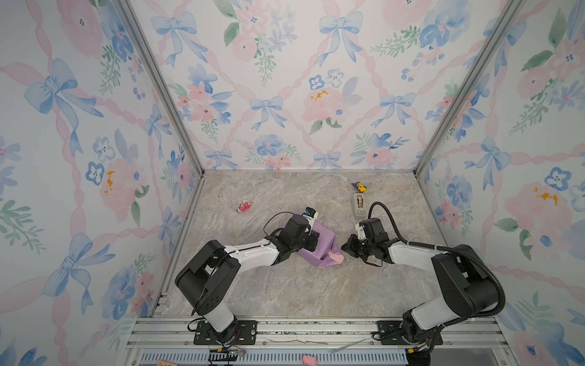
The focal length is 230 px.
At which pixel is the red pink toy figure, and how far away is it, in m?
(245, 205), 1.066 m
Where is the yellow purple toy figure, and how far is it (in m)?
(361, 188), 1.145 m
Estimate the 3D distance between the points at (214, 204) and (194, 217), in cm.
10.7
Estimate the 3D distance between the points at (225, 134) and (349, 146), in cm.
62.5
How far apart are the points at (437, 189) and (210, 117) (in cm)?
113.7
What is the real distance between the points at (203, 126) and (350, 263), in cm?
90.3
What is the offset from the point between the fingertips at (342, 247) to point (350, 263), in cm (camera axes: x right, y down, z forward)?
3.0, 5.8, -2.9
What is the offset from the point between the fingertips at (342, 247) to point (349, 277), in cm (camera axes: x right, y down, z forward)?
1.7, 10.1, -6.3
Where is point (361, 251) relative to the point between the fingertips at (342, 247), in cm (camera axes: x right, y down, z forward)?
4.6, -1.4, -12.1
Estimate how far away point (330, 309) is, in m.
0.807
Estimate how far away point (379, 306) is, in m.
0.815
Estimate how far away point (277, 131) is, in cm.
109.7
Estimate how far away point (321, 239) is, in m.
0.903
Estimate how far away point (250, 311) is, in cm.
80.4
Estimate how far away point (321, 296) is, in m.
0.836
